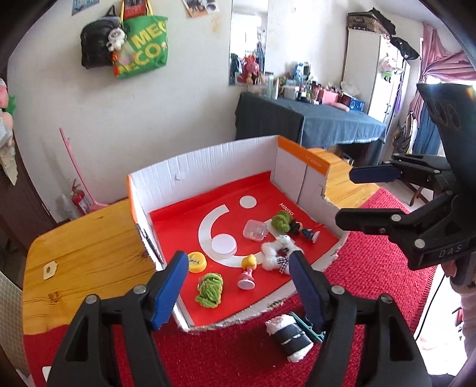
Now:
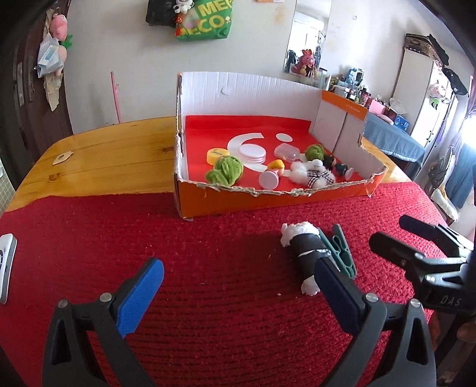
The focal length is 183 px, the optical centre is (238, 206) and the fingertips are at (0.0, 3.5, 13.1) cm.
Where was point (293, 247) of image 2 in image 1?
[276, 338]
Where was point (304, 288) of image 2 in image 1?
[290, 359]
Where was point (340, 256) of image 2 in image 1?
[312, 329]
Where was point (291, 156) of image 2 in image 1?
[259, 234]
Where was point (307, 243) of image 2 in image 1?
[286, 334]
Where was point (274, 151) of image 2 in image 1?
[243, 233]
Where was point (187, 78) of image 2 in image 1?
[137, 178]
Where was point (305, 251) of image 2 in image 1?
[286, 340]
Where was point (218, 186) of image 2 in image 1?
[214, 327]
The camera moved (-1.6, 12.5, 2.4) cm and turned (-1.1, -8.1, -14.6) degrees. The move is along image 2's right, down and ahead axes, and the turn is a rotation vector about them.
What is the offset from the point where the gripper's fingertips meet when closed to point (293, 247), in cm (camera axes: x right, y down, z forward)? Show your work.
In image 1: (276, 338)
Lens distortion: too large to triangulate
Estimated depth ≈ 14.0 cm
Right of the camera ≈ 4.5 cm
Down from the camera ≈ 3.3 cm
Offset = (right, down, depth) - fingertips = (4.5, 3.3, 14.0) - (0.0, 3.5, 13.1) = (4.5, -0.2, 0.9) cm
Between the fingers? maybe
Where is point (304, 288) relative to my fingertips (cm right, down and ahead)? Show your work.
In image 1: (290, 359)
Lens distortion: too large to triangulate
Estimated depth ≈ 12.1 cm
Right of the camera ≈ 5.0 cm
Down from the camera ≈ 6.1 cm
Offset = (right, down, depth) - fingertips = (5.0, 6.1, 12.1) - (0.0, 3.5, 13.1) = (5.0, 2.6, -1.0) cm
Between the fingers? no
